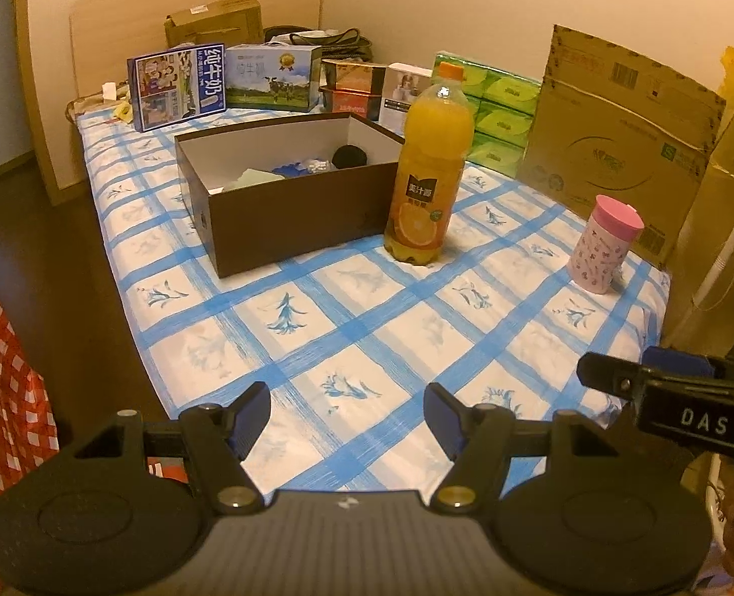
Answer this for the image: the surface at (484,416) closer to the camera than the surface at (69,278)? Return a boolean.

True

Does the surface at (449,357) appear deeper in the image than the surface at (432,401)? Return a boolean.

True

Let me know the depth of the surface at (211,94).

36.2 inches

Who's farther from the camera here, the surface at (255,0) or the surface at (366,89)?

The surface at (255,0)

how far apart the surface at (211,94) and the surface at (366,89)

18.1 inches

